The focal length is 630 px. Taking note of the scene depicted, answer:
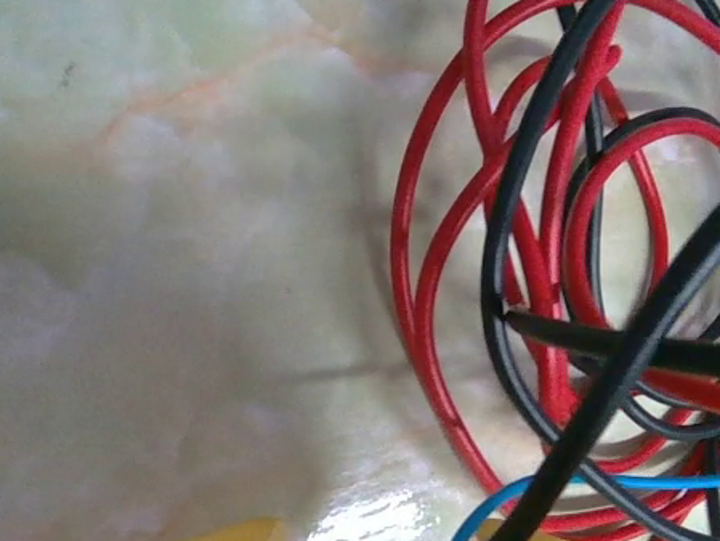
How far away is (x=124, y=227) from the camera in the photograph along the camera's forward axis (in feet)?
0.302

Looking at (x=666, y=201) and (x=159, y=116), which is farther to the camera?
(x=666, y=201)

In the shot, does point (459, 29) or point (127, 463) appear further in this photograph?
point (459, 29)

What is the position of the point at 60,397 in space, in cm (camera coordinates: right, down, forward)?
(-4.2, 1.8, 8.7)

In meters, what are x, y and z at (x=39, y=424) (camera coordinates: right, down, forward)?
(-0.044, 0.021, 0.086)

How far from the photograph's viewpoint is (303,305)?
0.344 ft

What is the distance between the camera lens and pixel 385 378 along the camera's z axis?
0.112m

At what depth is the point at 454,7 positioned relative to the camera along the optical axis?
0.399ft

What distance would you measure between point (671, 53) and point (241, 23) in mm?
106

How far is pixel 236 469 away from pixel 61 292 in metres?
0.037

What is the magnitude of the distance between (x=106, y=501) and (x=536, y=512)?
6.1 centimetres

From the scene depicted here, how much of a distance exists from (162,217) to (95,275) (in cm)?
1.3

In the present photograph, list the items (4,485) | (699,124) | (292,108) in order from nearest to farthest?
(4,485)
(292,108)
(699,124)

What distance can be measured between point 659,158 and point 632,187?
12mm

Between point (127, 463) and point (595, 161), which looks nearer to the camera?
point (127, 463)

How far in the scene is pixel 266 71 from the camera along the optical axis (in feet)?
0.339

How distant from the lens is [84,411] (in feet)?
0.290

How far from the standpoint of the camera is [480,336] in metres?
0.122

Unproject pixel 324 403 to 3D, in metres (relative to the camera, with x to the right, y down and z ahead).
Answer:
(-0.006, 0.023, 0.106)

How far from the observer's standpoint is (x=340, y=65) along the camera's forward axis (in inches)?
4.32

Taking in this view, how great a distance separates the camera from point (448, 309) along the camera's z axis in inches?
4.69

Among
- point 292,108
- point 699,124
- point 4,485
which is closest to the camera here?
point 4,485
